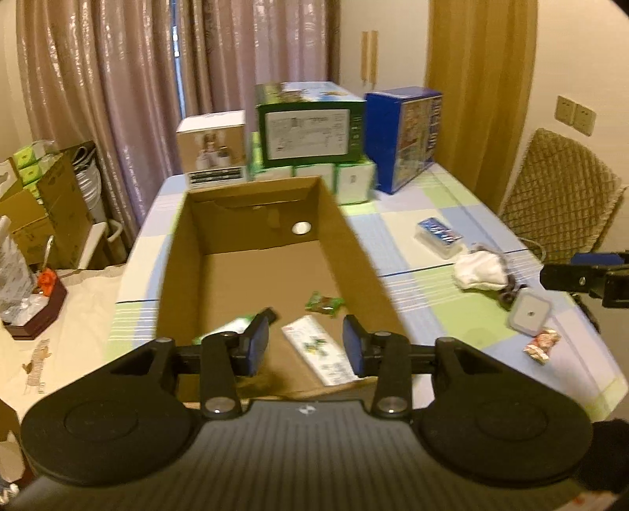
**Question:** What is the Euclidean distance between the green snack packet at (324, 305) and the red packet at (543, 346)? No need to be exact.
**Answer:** ~34 centimetres

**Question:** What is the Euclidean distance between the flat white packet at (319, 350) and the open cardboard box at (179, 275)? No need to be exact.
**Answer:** ~19 centimetres

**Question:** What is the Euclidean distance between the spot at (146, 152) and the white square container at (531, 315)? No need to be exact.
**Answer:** ~174 centimetres

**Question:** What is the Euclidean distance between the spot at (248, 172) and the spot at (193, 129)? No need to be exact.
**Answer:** ~14 centimetres

